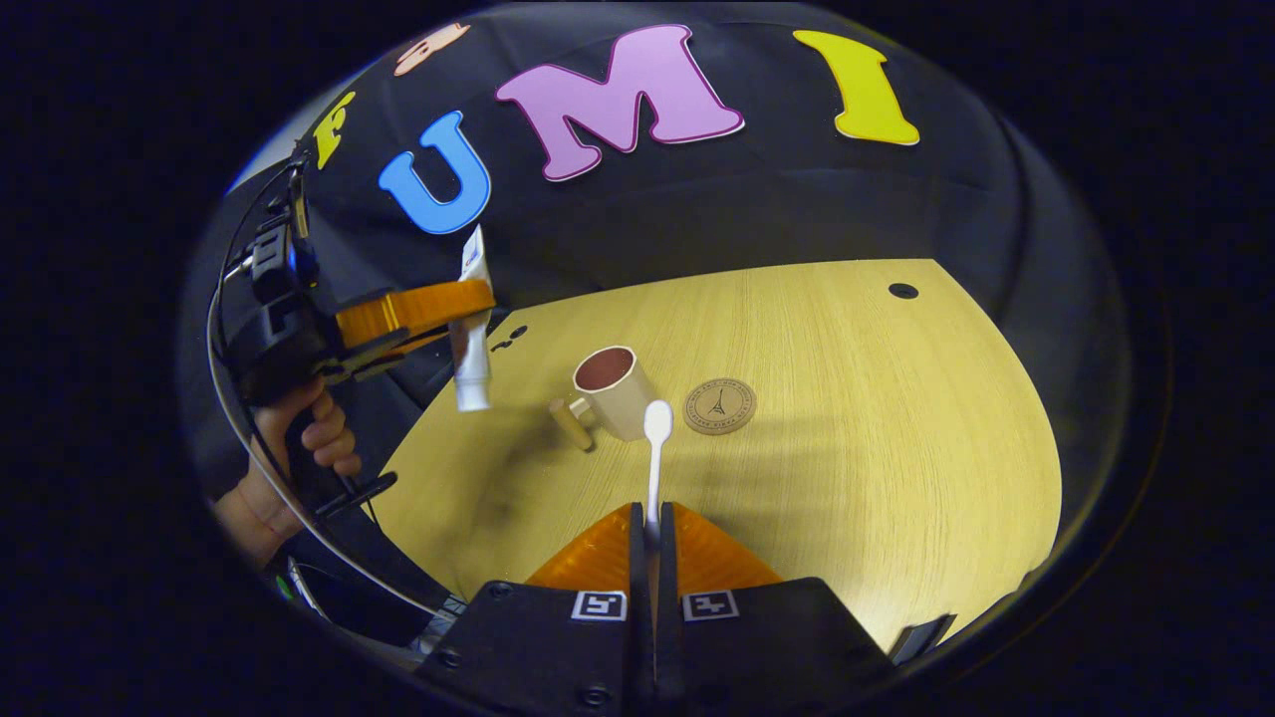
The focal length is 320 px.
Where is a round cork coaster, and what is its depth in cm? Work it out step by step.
Position in the image: (719, 405)
Endpoints: (684, 407), (755, 407)
Apparent size = 755 - 684 = 71 px
True size ~ 8.6 cm
Depth = focal length * true size / apparent size = 320 * 8.6 / 71 = 38.8 cm
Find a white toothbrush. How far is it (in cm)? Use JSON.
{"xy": [656, 435], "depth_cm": 15.6}
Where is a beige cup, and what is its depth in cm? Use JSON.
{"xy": [612, 388], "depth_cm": 32.6}
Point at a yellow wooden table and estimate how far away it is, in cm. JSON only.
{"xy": [847, 418], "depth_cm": 28.9}
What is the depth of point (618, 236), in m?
0.587
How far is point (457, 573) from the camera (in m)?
0.285
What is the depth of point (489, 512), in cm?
35.9
